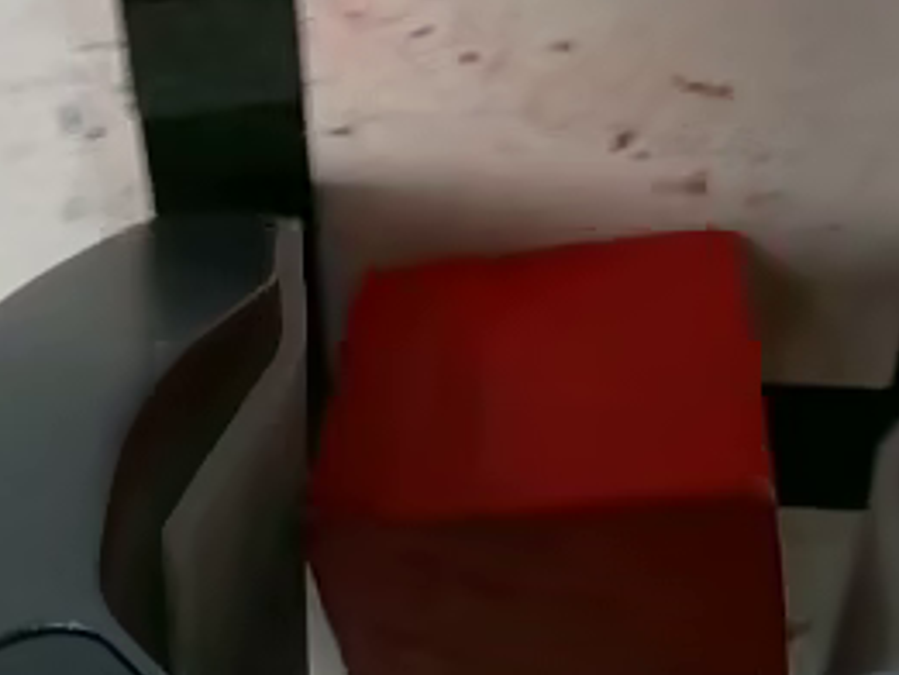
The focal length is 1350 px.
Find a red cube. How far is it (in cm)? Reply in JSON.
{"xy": [545, 507], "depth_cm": 10.8}
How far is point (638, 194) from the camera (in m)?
0.129
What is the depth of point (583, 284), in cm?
12.7
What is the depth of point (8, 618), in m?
0.078
